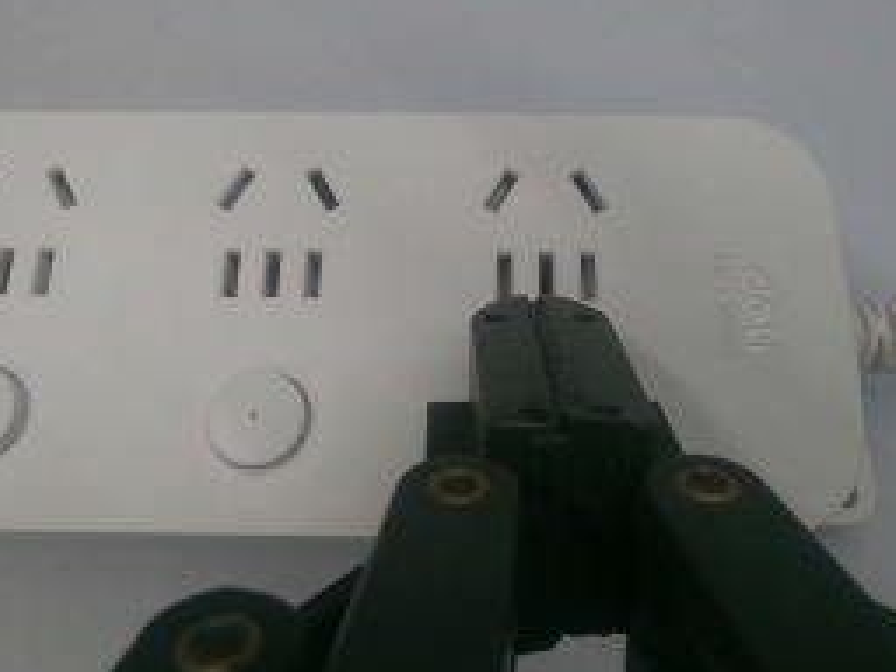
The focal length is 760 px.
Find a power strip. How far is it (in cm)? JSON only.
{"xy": [78, 323], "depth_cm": 11.5}
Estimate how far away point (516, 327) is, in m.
0.089
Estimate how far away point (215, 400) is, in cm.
11.0
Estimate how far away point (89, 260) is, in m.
0.118
